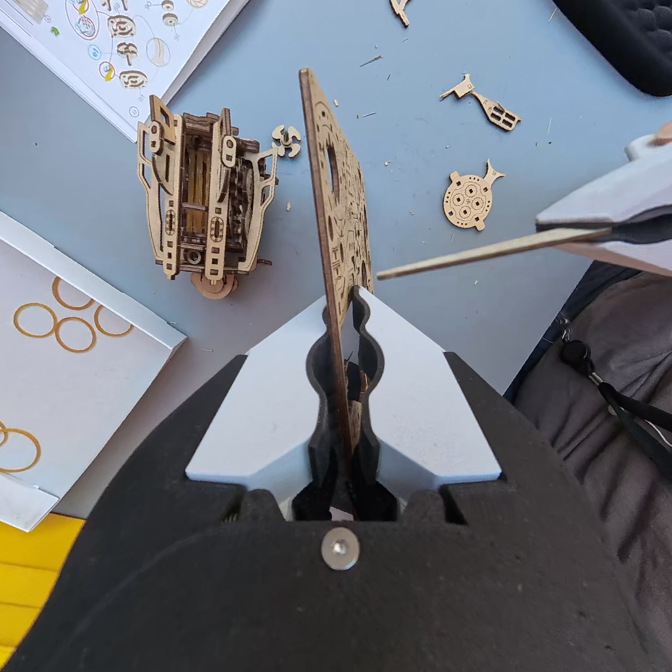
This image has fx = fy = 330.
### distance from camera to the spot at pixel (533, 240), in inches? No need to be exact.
5 in

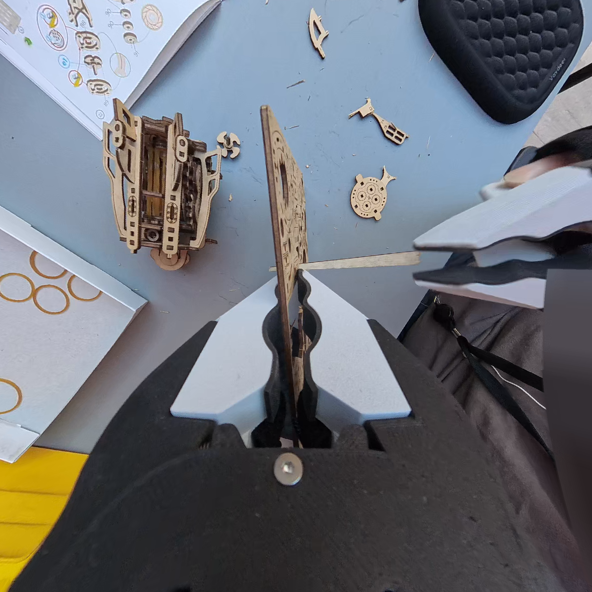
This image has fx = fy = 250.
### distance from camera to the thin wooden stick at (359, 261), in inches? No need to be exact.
6 in

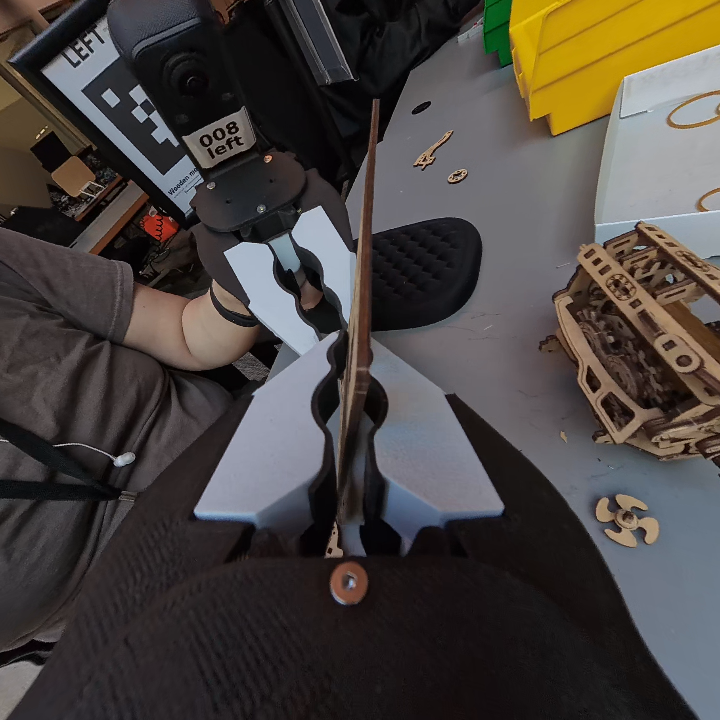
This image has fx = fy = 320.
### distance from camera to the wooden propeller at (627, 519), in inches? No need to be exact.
6 in

